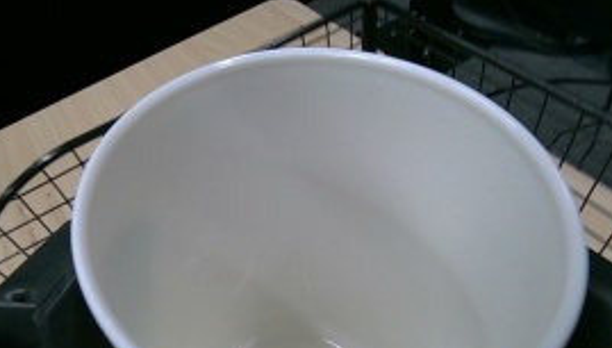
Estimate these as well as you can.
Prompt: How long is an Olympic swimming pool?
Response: 50 metres.

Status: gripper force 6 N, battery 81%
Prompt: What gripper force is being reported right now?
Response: The gripper force is 6 N.

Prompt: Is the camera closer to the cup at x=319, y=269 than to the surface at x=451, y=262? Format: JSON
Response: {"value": false}

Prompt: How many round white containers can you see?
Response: Just one.

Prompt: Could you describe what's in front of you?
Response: A round white container with an open top fills most of the view, seen from above at an angle. Behind it are black wire mesh and a light wooden surface, and the background is dark.

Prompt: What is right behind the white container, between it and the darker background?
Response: A black wire mesh basket or rack is behind the white container.

